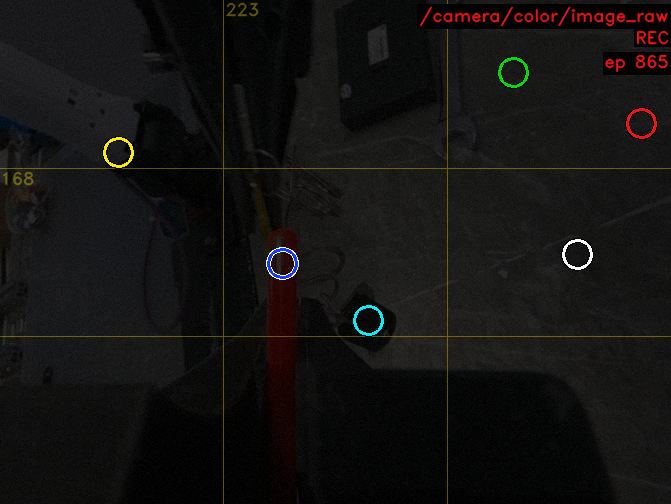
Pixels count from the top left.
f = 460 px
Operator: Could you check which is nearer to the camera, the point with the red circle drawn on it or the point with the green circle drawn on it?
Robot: The point with the red circle drawn on it
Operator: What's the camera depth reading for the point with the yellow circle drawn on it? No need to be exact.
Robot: 18 inches
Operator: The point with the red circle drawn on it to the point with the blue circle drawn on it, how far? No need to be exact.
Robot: 15 inches
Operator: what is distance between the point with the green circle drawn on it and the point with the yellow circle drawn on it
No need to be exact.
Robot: 16 inches
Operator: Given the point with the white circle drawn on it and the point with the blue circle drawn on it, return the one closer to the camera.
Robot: The point with the blue circle drawn on it
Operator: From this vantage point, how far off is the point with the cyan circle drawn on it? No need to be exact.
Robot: 17 inches
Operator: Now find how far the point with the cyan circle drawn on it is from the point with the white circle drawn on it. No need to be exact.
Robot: 7 inches
